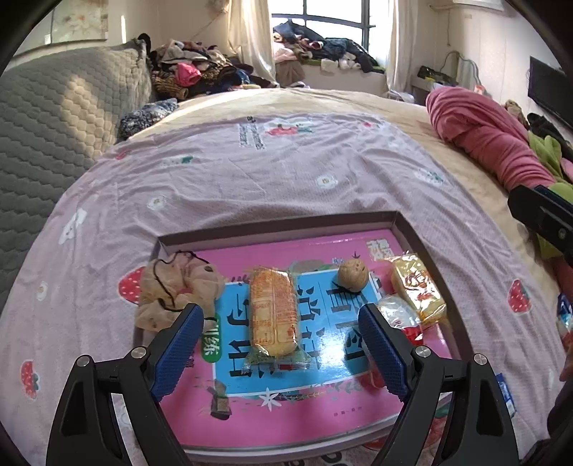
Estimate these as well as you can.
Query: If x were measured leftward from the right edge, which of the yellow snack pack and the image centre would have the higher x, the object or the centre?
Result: the centre
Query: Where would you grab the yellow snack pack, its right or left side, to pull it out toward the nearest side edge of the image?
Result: right
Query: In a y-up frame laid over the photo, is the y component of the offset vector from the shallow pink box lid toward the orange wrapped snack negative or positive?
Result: negative
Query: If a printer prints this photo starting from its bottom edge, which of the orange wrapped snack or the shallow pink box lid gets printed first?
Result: the orange wrapped snack
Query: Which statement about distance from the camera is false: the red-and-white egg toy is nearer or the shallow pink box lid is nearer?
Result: the shallow pink box lid is nearer
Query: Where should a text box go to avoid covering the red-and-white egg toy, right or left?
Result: left
